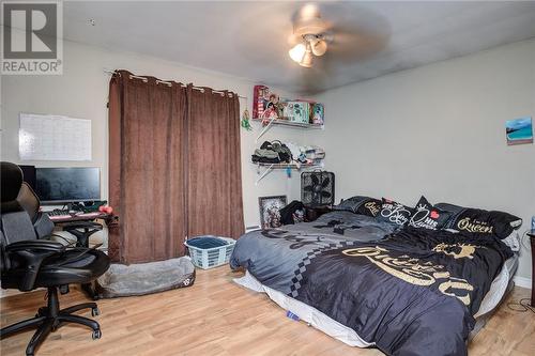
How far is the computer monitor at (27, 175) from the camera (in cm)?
268.9
